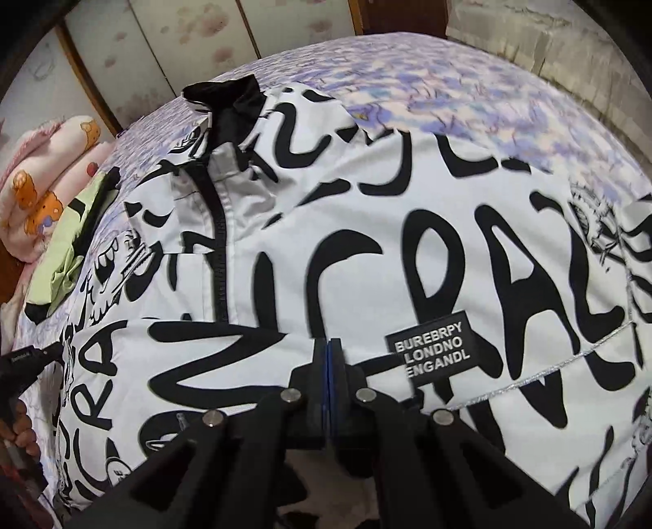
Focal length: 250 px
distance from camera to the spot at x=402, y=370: 113 mm
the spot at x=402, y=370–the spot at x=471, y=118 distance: 272 mm
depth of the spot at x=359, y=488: 87 mm
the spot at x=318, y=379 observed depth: 91 mm
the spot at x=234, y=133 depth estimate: 216 mm
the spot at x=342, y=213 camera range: 155 mm
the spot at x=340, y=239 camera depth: 149 mm
